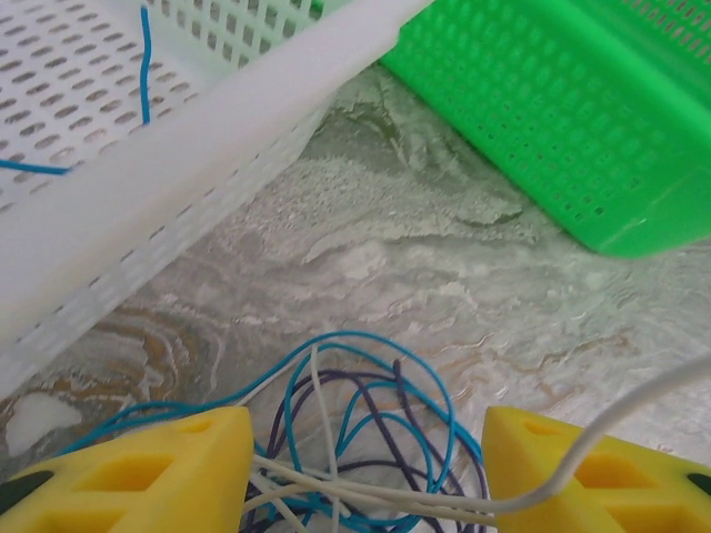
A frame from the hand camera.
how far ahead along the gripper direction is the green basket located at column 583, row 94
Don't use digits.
eleven centimetres
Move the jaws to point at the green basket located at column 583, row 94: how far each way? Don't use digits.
eight centimetres right / six centimetres up
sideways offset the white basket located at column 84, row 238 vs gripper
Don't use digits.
four centimetres left
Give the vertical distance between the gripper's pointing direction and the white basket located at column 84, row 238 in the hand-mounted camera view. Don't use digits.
five centimetres up
